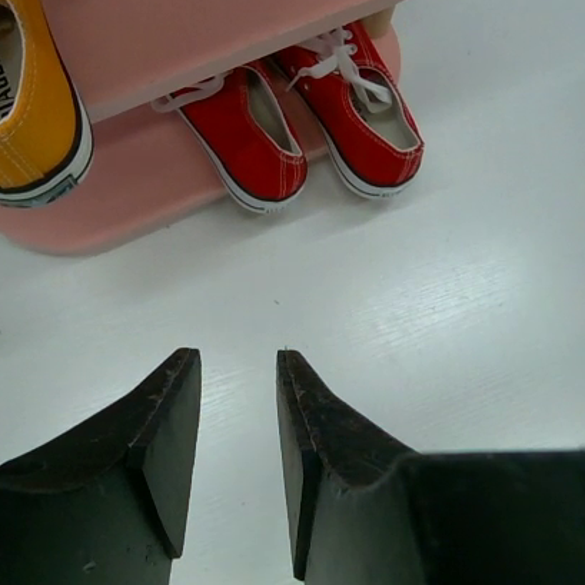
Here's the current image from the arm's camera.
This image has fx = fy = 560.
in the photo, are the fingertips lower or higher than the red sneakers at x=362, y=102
The fingertips are lower in the photo.
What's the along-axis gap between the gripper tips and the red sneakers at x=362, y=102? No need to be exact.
About 0.30 m along the axis.
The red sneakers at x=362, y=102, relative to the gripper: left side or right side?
Right, that's it.
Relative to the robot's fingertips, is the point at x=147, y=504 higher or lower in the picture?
In the picture, the point at x=147, y=504 appears lower than the robot's fingertips.
